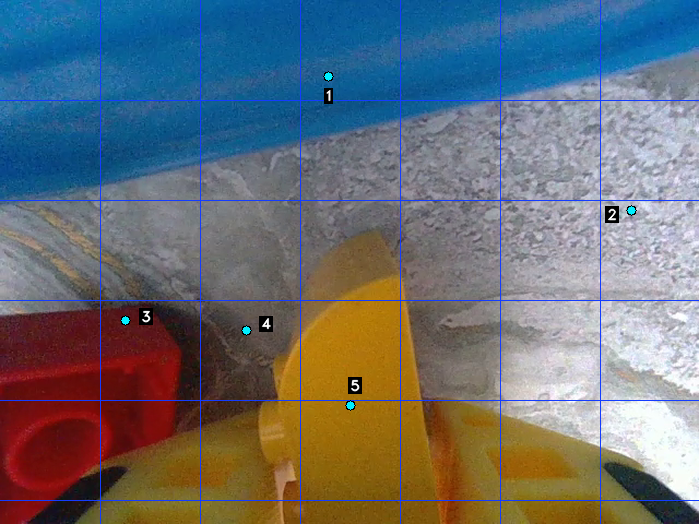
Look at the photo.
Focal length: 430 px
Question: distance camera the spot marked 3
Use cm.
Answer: ~8.0 cm

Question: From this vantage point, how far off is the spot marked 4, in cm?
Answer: ~8.7 cm

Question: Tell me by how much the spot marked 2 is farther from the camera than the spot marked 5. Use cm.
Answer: ~2.8 cm

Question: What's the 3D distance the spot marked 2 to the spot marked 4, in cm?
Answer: ~8.1 cm

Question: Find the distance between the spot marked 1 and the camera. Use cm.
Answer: ~7.3 cm

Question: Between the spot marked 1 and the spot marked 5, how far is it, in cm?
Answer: ~5.4 cm

